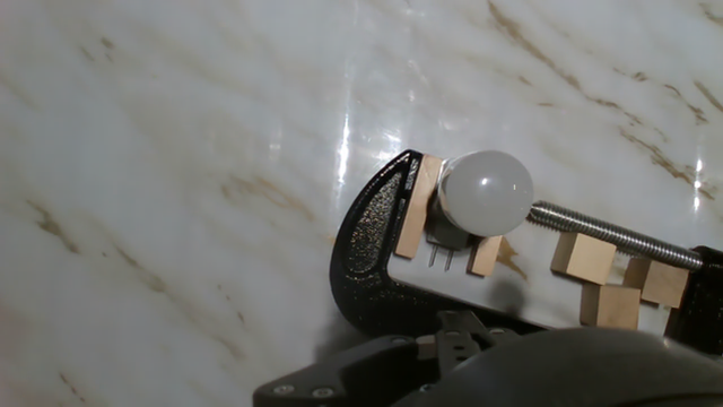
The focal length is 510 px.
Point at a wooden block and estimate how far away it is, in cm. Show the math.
Location: (583, 256)
Endpoints: (577, 277), (589, 238)
Apparent size = √((589 − 577)² + (277 − 238)²) = 41 px
Real size ≈ 2.9 cm
Depth = focal length × real size / apparent size = 510 × 2.9 / 41 = 36.1 cm
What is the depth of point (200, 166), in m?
0.386
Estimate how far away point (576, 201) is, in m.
0.392
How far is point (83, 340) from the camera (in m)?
0.380
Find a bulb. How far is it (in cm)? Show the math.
Location: (486, 184)
Endpoints: (438, 193), (532, 193)
Apparent size = 532 − 438 = 94 px
Real size ≈ 5.2 cm
Depth = focal length × real size / apparent size = 510 × 5.2 / 94 = 28.2 cm
